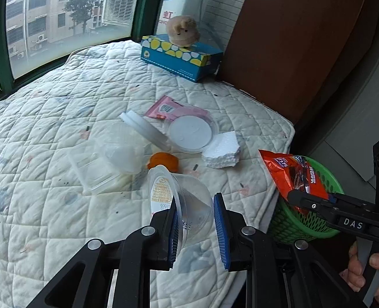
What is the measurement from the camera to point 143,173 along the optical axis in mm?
270

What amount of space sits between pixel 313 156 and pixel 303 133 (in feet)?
0.541

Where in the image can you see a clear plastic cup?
(179, 196)

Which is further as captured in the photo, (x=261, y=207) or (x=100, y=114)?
(x=100, y=114)

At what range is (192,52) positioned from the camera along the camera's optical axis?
423 mm

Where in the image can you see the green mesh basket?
(305,222)

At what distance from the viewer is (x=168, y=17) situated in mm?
808

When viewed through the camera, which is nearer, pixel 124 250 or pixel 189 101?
pixel 124 250

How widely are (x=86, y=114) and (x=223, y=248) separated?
0.364m

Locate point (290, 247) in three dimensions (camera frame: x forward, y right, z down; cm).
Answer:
(6.7, 4.8, 4.6)

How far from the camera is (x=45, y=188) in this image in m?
0.207

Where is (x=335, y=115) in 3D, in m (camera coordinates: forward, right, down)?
(0.580, 0.651, -0.172)

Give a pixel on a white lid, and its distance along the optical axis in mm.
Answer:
(144, 129), 230 mm

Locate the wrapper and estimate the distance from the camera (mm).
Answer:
(294,176), 200 mm

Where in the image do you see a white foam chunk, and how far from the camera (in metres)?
[222, 151], 0.292 metres

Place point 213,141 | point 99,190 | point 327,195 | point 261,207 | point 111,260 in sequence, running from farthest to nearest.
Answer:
point 213,141, point 261,207, point 99,190, point 327,195, point 111,260

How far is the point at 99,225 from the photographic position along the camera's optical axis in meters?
0.202

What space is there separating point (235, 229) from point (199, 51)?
48.8 centimetres

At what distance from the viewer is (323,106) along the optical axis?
2.235 ft

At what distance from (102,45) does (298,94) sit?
716mm

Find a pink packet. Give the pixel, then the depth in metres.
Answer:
[167, 106], 0.355 metres

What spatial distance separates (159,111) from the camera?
352 millimetres

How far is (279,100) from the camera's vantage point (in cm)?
47.1
